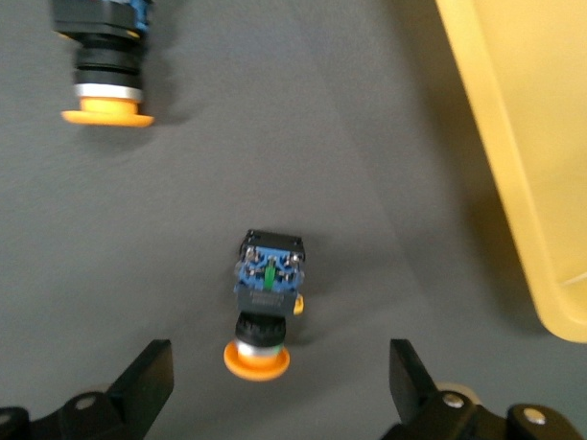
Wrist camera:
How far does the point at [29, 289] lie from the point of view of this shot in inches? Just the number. 8.9
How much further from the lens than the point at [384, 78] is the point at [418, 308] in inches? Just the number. 1.6
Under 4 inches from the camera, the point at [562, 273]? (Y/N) N
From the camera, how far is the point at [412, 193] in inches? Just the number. 8.6
